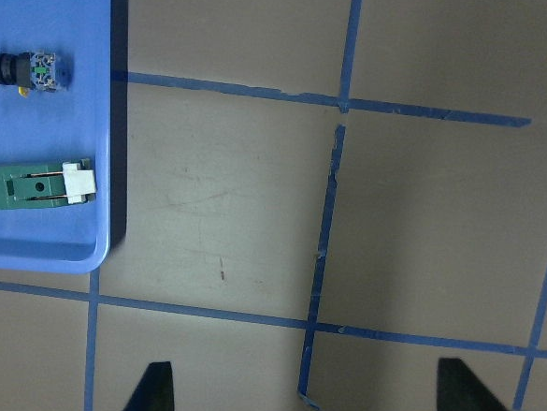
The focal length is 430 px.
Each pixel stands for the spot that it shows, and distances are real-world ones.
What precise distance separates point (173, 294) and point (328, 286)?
16.9cm

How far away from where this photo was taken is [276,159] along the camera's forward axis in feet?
1.457

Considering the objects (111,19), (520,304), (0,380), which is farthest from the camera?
(0,380)

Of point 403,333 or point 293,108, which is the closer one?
point 293,108

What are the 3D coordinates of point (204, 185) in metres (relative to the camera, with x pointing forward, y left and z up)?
(0.450, 0.072, 0.020)

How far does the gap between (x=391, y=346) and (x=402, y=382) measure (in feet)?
0.147

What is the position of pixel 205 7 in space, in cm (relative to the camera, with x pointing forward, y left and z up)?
(42.2, 6.6, 19.1)

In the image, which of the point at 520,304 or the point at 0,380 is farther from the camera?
the point at 0,380

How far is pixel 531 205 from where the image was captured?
44.4cm

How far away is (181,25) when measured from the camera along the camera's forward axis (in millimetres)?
425

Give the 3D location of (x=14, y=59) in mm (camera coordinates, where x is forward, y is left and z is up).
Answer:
(406, 243, 137)

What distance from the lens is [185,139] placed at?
44.3cm

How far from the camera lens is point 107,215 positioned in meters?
0.425

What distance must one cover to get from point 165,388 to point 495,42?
0.432 meters

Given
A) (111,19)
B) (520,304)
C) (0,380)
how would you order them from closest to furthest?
(111,19), (520,304), (0,380)

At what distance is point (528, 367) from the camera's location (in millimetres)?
474

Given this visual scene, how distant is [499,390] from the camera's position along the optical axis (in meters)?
0.479

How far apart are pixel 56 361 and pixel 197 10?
411 mm

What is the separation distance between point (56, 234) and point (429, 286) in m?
0.402

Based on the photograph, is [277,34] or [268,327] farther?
[268,327]

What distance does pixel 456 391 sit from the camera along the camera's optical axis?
0.129 metres

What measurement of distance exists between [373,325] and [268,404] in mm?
151

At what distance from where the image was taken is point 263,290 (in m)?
0.467
